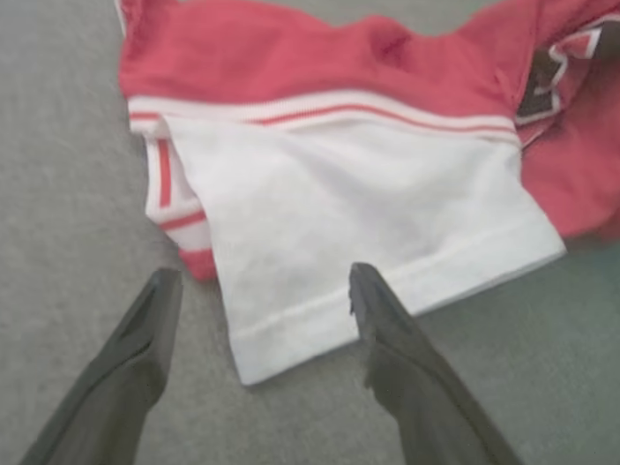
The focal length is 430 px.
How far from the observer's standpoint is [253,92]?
180 millimetres

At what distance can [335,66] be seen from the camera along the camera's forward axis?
190 millimetres

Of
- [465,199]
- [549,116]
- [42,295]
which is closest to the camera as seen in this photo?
[42,295]

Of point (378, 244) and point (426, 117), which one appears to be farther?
point (426, 117)

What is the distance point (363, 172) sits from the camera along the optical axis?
16.9 centimetres

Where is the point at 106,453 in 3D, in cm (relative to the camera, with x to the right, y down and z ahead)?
(-3.0, 3.3, 6.0)

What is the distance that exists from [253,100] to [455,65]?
97 millimetres

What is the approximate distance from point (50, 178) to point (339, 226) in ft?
0.36

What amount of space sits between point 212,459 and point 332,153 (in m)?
0.12

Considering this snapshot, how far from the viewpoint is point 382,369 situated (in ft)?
0.27

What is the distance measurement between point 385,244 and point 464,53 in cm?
10.9

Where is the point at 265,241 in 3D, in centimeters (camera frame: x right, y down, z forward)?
(-1.5, 0.3, 14.9)

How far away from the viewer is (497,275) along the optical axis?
0.17 meters

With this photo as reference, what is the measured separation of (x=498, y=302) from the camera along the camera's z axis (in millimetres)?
209

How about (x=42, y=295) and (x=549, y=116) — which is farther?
(x=549, y=116)

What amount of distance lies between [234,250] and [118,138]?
0.08 m

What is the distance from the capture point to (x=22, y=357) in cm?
11.8

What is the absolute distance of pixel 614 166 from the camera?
190 mm

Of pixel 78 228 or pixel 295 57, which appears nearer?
pixel 78 228

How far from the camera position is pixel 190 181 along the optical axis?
14.9 cm

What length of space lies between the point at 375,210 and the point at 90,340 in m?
0.11

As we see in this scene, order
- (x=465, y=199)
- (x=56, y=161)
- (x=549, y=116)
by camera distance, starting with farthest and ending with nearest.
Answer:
(x=549, y=116) → (x=465, y=199) → (x=56, y=161)

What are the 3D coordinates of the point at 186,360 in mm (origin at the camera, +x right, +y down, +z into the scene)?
(-41, 42, 138)
